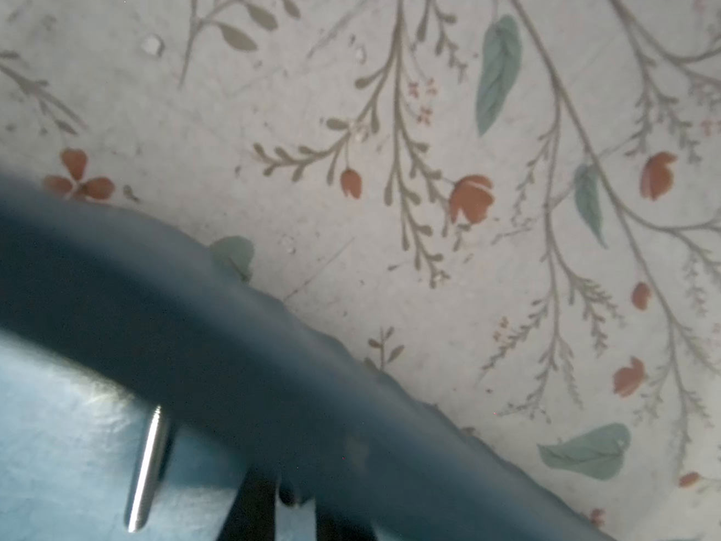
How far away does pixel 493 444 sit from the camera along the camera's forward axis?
0.118m

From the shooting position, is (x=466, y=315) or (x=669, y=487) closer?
(x=466, y=315)

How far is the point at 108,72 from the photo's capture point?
66 mm

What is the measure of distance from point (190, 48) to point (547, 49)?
0.082 metres

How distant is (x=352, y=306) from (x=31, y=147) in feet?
0.250

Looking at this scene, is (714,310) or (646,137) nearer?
(646,137)

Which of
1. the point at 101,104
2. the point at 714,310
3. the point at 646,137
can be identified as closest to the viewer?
the point at 101,104

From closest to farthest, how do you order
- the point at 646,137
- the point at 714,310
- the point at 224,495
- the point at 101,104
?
the point at 101,104 < the point at 224,495 < the point at 646,137 < the point at 714,310

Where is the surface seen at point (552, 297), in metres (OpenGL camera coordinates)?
(0.052, -0.007, -0.113)

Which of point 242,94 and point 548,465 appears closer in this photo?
point 242,94

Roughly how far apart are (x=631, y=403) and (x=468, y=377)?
61 millimetres

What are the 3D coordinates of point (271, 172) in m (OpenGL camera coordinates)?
(-0.020, 0.020, -0.080)

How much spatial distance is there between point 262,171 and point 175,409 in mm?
55

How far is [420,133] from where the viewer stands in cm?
9.0

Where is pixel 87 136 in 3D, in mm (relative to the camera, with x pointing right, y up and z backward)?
(-55, 25, -67)

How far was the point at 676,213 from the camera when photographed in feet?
0.395

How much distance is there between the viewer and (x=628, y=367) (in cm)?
12.9

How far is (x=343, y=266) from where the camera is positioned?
0.298 feet

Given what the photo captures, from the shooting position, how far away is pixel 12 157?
2.48 inches

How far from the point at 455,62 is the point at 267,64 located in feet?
0.141

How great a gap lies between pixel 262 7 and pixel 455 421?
0.109 m

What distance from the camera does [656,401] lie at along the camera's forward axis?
137 millimetres

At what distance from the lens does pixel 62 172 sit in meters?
0.067
